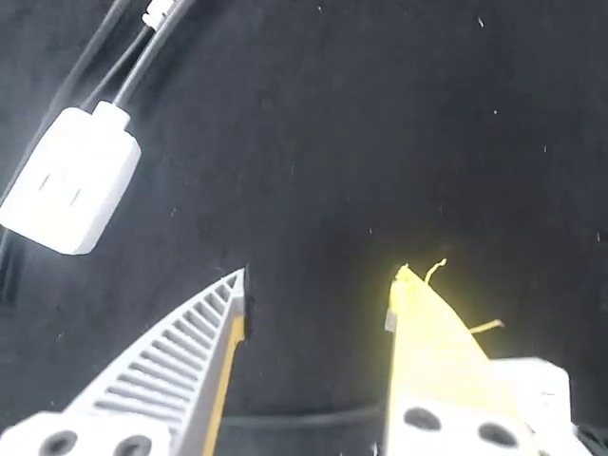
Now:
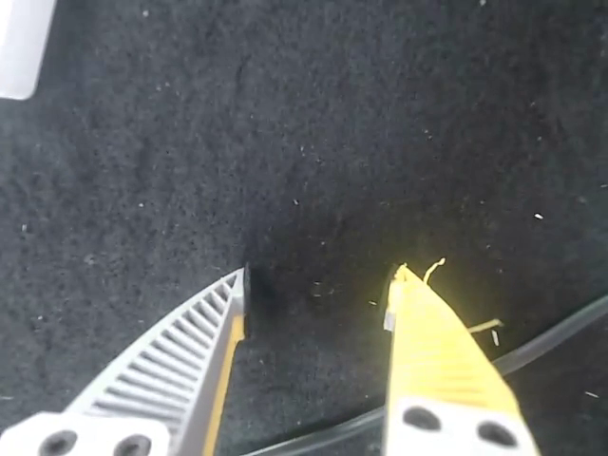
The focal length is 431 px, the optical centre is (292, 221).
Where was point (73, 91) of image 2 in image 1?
[120, 251]
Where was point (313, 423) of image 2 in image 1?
out of view
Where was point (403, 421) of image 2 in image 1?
on the gripper
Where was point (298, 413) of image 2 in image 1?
out of view
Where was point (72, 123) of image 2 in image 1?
[114, 271]
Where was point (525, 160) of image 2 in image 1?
hidden
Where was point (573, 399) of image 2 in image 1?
out of view
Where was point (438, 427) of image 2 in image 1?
on the gripper
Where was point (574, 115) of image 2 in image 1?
hidden
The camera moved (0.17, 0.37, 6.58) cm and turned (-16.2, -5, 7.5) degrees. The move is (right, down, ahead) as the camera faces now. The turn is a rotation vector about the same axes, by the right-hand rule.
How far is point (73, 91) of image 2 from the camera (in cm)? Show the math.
Match in image 1: (120, 251)
Lens distortion: small
Without the rotation = (120, 251) rotated by (16.2, 5, -7.5) degrees = (158, 149)
Disparity in x = 158 - 73 = 85 px
Pixels from centre = 158 - 292 = -134 px
Depth = (focal length * move right - pixels from centre * move ahead) / disparity = (431 * 0.17 - (-134) * 6.58) / 85 = (73.27 - (-881.72)) / 85 = 954.99 / 85 = 11.2 cm
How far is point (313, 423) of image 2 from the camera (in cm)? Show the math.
Match in image 1: out of view, so can't triangulate
Depth: about 13.2 cm
